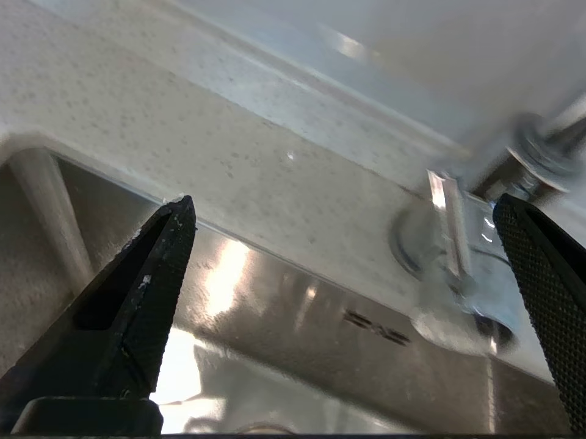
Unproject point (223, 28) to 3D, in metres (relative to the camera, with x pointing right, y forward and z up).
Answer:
(-0.045, 0.259, 0.123)

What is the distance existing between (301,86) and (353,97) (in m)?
0.036

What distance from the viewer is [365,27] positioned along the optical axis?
235 millimetres

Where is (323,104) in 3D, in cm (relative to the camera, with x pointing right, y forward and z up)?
(2.1, 27.3, 7.9)

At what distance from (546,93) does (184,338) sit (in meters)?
0.385

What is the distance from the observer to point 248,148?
0.889 feet

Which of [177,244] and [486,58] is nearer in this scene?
[177,244]

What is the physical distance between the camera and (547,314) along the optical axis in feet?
0.291

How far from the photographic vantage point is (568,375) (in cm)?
8.1

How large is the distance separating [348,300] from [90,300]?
20.6 centimetres

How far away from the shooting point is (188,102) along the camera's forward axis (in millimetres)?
275

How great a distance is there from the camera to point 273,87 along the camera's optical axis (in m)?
0.272

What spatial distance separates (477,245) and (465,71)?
0.364 feet

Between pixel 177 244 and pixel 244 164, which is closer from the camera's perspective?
pixel 177 244

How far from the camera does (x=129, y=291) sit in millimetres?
84

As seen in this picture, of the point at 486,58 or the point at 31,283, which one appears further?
the point at 31,283

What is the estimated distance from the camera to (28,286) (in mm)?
335

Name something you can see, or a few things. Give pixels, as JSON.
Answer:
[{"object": "lever", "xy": [447, 225]}]
